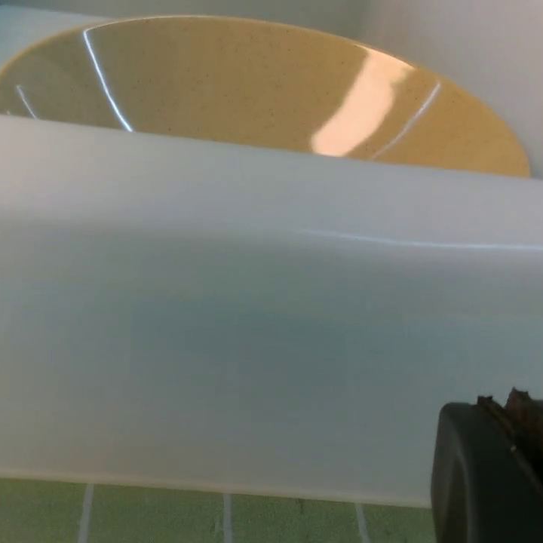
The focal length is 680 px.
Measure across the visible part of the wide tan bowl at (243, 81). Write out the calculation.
Physical size ≈ 21.1 cm
Edge pixels: (20, 54), (494, 113)
Size in pixels = √((494 - 20)² + (113 - 54)²) = 478 px
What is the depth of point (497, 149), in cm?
29.6
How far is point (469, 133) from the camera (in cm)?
31.4
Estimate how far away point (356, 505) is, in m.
0.236
